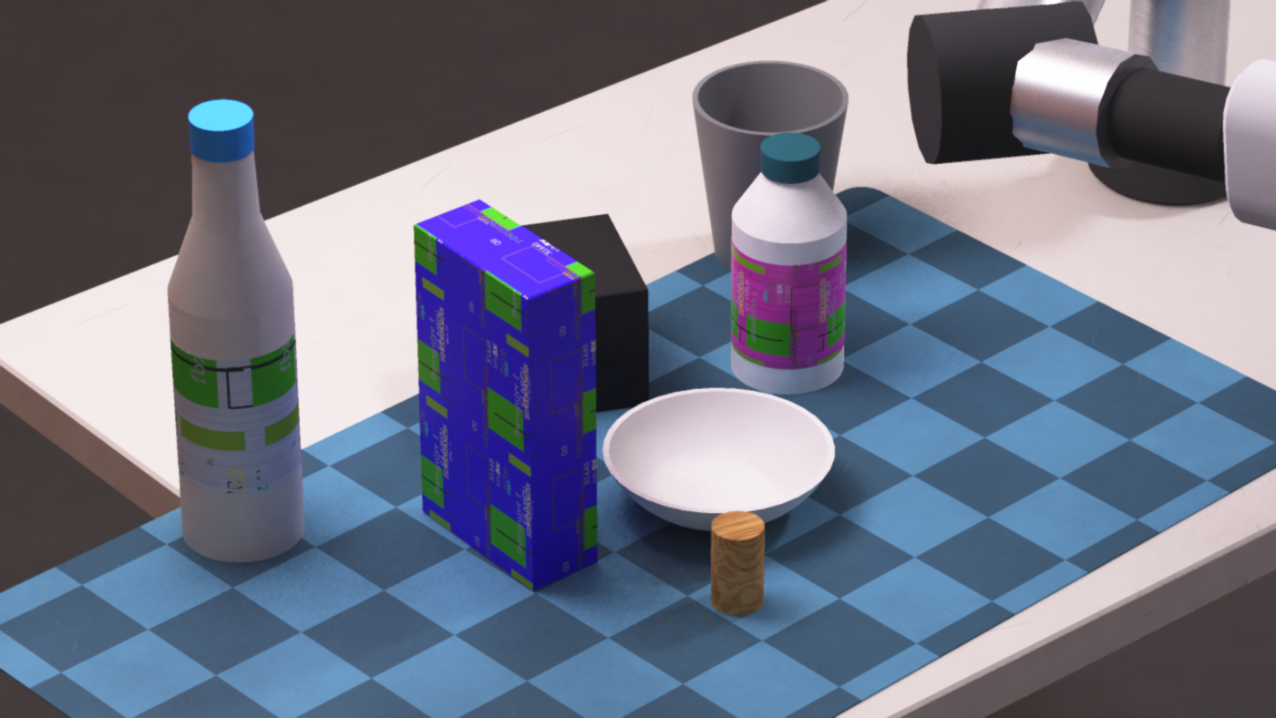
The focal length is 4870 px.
Seen from the camera, which is farther off, the spot at (3,253) or the bowl at pixel (718,455)? Reply in plain English.

The spot at (3,253), it's more distant.

Taking 100 centimetres as the threshold, is the box at pixel (507,393) beyond it from the camera? Reply YES or NO.

YES

Find the depth of the bottle at pixel (233,355). Reply in plain English.

Around 230 centimetres.

